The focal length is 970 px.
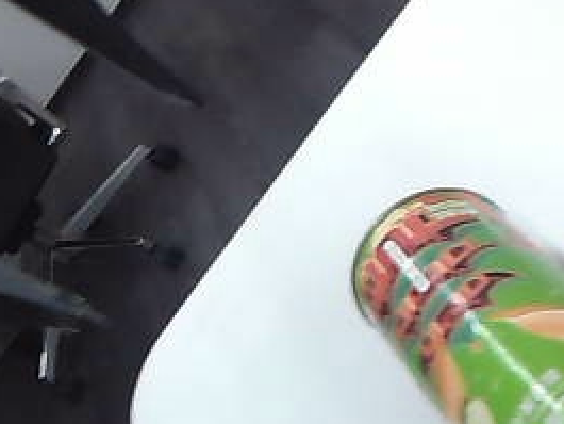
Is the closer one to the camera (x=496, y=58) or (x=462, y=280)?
(x=462, y=280)

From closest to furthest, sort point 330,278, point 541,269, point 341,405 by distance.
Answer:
point 541,269 < point 341,405 < point 330,278

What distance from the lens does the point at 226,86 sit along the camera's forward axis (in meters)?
2.487

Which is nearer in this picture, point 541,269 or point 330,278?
point 541,269

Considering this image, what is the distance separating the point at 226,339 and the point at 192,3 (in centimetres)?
257.9

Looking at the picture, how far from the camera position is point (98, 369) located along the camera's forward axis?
225.4cm

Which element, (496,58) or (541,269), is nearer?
(541,269)

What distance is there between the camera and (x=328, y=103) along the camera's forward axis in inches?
80.06

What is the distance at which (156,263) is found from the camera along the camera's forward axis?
228.3 centimetres

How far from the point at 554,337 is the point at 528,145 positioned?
17.0cm

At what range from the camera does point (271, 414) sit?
496 mm

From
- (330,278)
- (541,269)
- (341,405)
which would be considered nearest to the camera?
(541,269)

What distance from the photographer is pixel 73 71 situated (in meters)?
3.534

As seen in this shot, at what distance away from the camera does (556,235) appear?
0.411m

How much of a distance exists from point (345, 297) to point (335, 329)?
17mm

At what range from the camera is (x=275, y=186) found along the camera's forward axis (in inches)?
23.98

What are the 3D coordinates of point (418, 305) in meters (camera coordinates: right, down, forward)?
(0.046, 0.032, 0.344)

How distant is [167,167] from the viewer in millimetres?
2517

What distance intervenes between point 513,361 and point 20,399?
2.361 metres

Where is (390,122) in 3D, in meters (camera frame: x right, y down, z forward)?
(0.060, -0.050, 0.546)

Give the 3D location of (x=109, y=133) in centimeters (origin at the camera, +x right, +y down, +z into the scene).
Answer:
(-54.1, -24.6, 300.0)

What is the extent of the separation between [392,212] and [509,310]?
8.5cm

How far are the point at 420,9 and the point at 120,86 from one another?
2.673 metres
